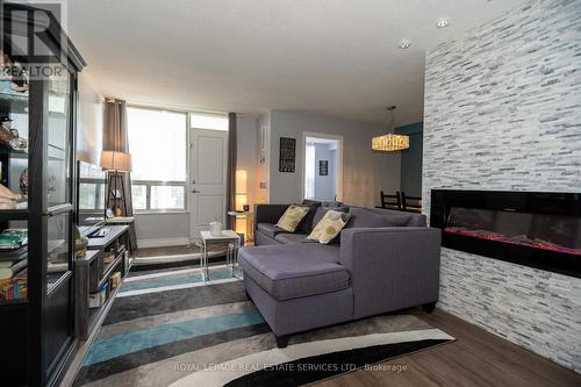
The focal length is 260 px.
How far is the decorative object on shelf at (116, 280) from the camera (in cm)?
266.4
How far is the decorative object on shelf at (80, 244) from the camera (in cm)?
190.7
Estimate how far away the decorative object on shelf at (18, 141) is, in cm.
139.6
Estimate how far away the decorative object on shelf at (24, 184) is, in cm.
147.8
